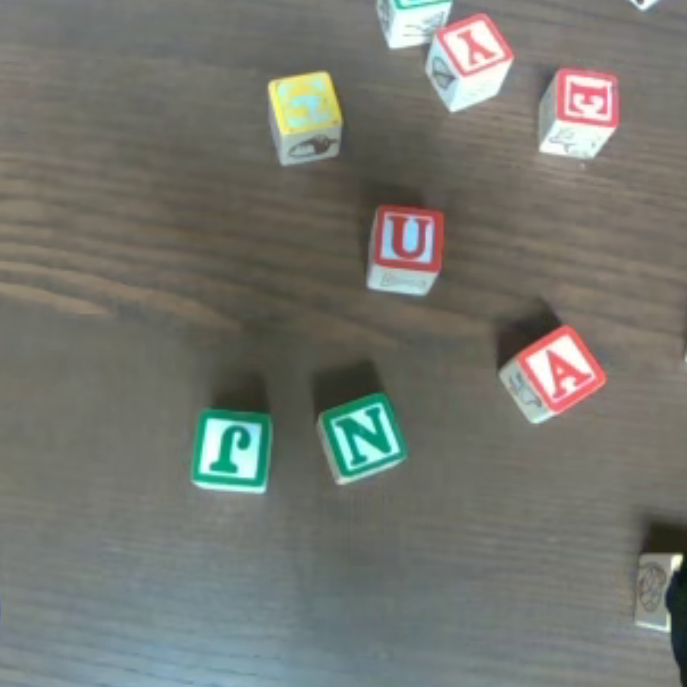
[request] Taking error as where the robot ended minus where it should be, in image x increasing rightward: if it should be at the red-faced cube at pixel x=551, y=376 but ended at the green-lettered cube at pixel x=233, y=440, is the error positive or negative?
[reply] negative
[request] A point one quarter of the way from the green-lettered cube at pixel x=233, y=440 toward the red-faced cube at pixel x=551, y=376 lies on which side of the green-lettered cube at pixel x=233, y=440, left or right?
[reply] right
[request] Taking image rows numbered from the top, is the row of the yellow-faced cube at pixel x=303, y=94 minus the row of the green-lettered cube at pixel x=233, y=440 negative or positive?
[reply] negative
